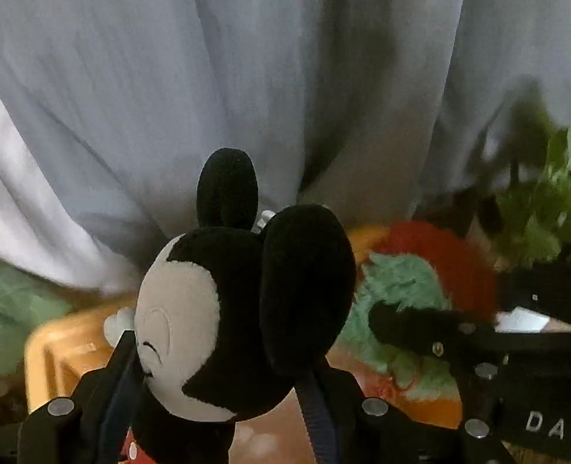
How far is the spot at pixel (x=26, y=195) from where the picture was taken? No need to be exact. 0.22 meters.
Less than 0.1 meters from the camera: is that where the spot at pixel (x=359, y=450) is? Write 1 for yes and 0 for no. 1
